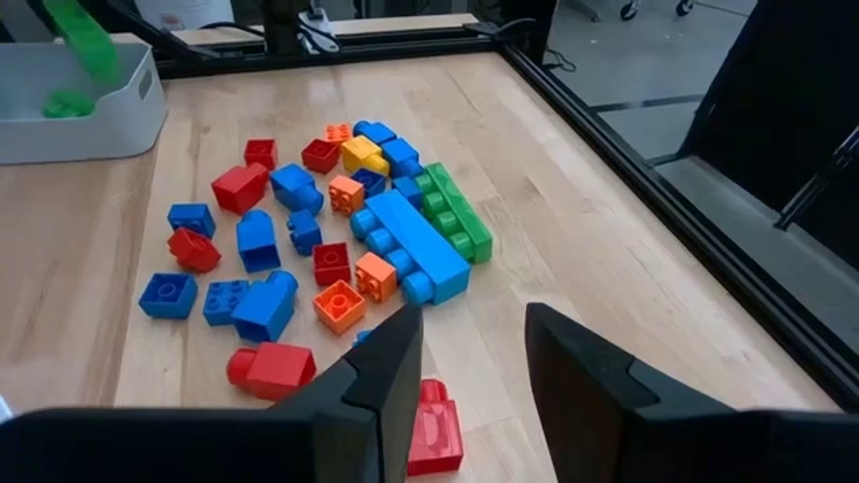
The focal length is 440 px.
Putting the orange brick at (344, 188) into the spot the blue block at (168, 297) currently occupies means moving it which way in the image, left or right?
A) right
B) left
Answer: B)
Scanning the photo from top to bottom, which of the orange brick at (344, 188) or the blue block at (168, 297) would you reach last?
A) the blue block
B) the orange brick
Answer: A)
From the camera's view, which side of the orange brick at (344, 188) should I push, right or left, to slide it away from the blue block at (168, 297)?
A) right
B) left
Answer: B)
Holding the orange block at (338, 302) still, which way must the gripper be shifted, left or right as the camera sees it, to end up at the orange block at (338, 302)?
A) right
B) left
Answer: B)
